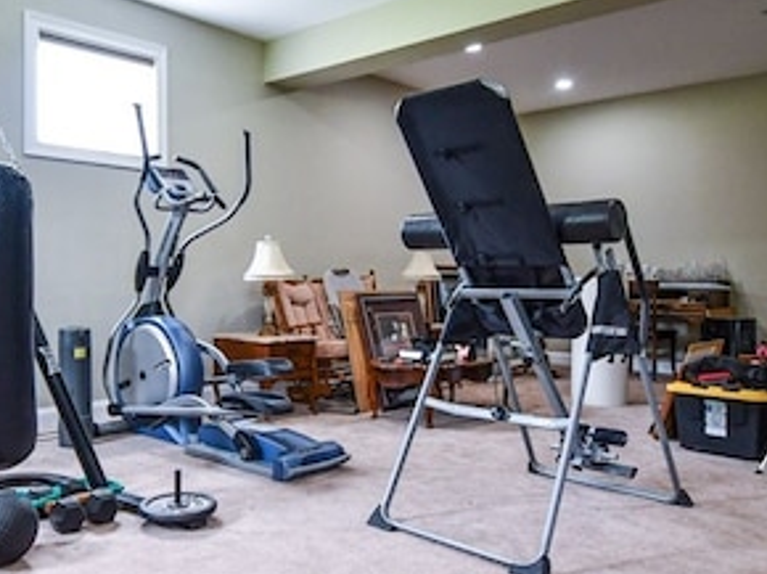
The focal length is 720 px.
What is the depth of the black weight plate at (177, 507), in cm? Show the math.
Edges: (138, 509), (217, 509)
True span ~ 30.1 cm
Apparent span = 217 - 138 = 79 px
Distance from the camera = focal length * true span / apparent span = 720 * 30.1 / 79 = 274.3 cm
